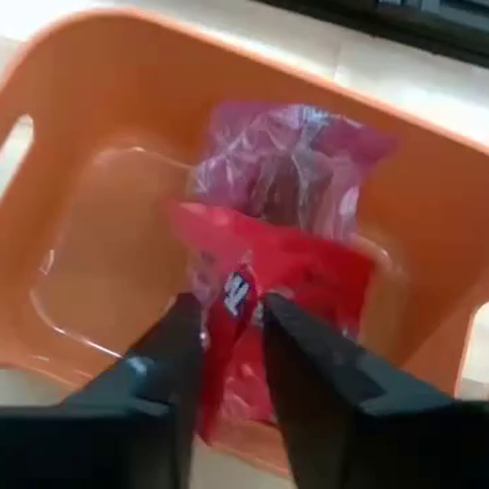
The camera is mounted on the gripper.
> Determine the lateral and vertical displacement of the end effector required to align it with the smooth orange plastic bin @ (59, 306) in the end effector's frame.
6.1 centimetres left / 2.3 centimetres down
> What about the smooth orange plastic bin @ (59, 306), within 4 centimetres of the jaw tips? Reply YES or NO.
NO
